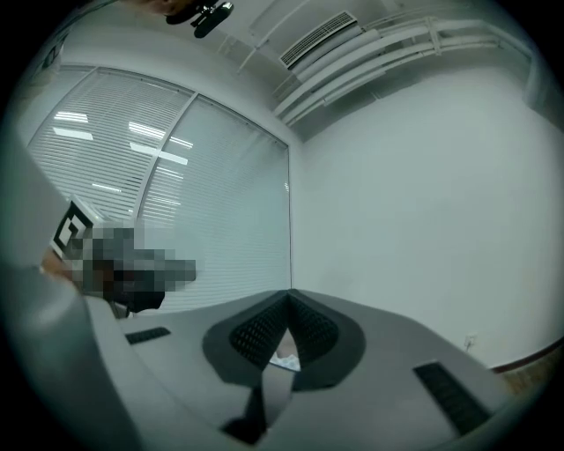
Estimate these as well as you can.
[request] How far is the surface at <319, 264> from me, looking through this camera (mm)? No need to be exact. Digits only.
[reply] 1220
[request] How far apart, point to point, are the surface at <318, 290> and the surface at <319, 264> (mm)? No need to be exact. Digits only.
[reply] 247
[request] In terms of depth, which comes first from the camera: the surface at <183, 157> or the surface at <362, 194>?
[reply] surface at <183, 157>
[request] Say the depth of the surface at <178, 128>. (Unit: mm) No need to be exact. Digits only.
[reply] 644
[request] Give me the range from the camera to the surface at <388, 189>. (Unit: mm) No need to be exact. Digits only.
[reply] 868
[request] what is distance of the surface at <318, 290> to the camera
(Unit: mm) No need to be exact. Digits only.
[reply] 1171
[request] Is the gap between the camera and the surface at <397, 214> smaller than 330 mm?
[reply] No
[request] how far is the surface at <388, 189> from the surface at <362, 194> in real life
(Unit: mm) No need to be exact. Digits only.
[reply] 214
